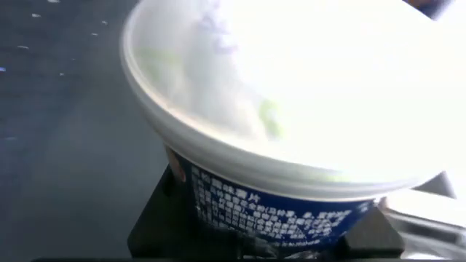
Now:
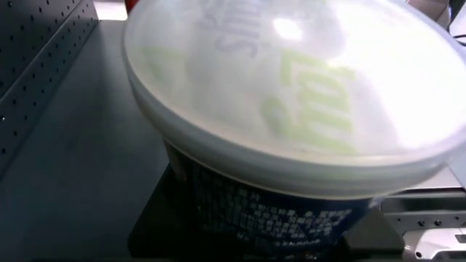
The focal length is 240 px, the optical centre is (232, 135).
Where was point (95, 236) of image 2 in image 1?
[140, 200]
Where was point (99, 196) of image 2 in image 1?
[146, 163]
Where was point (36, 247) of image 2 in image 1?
[88, 197]
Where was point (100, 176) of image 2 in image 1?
[148, 144]
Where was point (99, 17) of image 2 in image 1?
out of view
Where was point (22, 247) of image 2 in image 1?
[77, 194]
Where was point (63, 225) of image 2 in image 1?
[112, 183]
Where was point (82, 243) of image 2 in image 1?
[129, 204]
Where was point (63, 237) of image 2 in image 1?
[112, 194]
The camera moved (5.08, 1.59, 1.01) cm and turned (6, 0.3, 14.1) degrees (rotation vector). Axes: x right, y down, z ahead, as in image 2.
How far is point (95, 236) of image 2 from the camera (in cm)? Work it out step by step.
Match in image 1: (140, 200)
Lens distortion: small
Without the rotation = (140, 200) rotated by (-6, -0.3, -14.1) degrees = (157, 250)
Shift in x = 157 - 95 = 62 px
Pixels from centre = 157 - 232 = -75 px
Depth = (focal length * move right - pixels from centre * move ahead) / shift = (240 * 5.08 - (-75) * 1.01) / 62 = (1219.2 - (-75.75)) / 62 = 1294.95 / 62 = 20.9 cm
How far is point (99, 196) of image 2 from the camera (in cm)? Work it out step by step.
Match in image 1: (146, 163)
Lens distortion: small
Without the rotation = (146, 163) rotated by (-6, -0.3, -14.1) degrees = (155, 210)
Shift in x = 155 - 99 = 56 px
Pixels from centre = 155 - 232 = -77 px
Depth = (focal length * move right - pixels from centre * move ahead) / shift = (240 * 5.08 - (-77) * 1.01) / 56 = (1219.2 - (-77.77)) / 56 = 1296.97 / 56 = 23.2 cm
